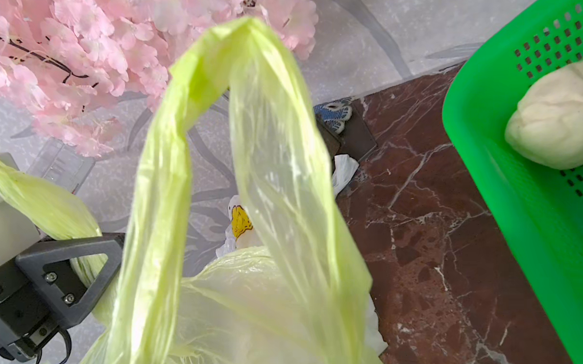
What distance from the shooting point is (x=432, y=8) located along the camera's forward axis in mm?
470

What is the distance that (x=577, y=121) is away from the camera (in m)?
0.267

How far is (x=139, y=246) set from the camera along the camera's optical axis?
93mm

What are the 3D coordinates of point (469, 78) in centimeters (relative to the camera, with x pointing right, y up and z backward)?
(15.9, 8.5, -31.7)

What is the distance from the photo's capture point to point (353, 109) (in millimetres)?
608

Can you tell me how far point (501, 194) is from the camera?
235 millimetres

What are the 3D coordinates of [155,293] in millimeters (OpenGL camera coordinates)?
(-40, -31, -90)

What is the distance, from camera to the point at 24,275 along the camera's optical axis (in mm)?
223

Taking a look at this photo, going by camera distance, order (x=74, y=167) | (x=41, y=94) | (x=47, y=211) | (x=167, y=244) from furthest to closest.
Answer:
(x=74, y=167) > (x=41, y=94) > (x=47, y=211) > (x=167, y=244)

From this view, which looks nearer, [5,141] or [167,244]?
[167,244]

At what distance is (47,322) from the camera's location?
0.235 meters

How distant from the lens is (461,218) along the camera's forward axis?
356mm

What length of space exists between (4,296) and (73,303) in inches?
1.75

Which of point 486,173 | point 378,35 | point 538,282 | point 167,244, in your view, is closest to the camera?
point 167,244

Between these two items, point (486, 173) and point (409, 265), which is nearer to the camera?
point (486, 173)

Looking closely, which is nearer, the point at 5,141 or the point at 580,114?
the point at 580,114

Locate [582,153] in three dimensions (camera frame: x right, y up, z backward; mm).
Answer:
(225, 18, -274)

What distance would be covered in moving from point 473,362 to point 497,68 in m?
0.242

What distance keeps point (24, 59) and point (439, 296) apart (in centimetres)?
50.8

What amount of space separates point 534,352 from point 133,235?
30.4 cm

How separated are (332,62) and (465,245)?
40.0 centimetres

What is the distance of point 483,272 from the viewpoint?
311 mm

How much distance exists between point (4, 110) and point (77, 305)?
532mm
